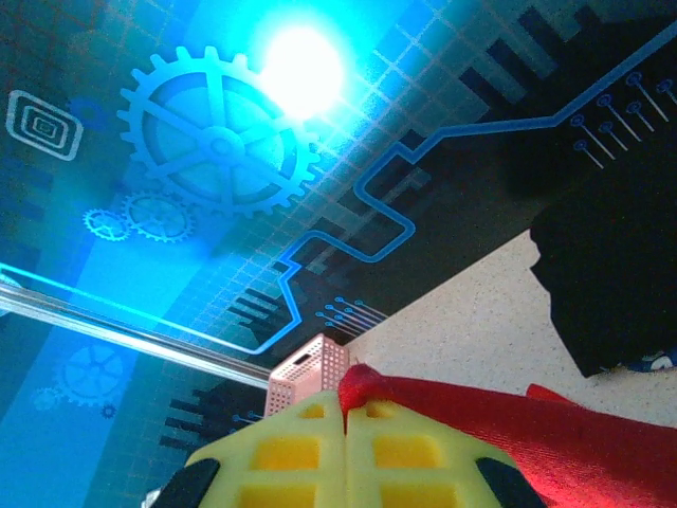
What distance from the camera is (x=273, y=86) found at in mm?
537

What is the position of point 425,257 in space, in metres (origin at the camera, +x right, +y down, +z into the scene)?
(0.159, -0.001, 0.772)

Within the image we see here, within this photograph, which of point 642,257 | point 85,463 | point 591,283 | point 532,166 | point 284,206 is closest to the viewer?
point 642,257

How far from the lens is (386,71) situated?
1.691 feet

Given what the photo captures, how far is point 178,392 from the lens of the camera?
1.012m

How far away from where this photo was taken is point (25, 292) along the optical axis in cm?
88.5

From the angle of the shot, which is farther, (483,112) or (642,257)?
(483,112)

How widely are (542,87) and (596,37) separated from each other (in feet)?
0.238

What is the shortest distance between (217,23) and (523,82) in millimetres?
380

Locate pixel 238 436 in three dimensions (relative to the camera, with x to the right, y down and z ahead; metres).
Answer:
(-0.017, 0.030, 0.070)

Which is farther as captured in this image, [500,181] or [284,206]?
[284,206]

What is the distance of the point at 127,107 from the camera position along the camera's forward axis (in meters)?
0.564

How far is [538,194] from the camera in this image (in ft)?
2.131

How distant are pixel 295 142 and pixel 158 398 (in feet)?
2.378

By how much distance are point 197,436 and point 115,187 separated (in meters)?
0.624

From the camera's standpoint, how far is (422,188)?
65.3cm

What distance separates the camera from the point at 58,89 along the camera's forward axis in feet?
1.789

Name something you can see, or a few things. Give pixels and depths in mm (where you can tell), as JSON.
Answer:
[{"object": "red cloth", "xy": [497, 418]}, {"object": "pink box", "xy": [309, 370], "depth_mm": 1069}]
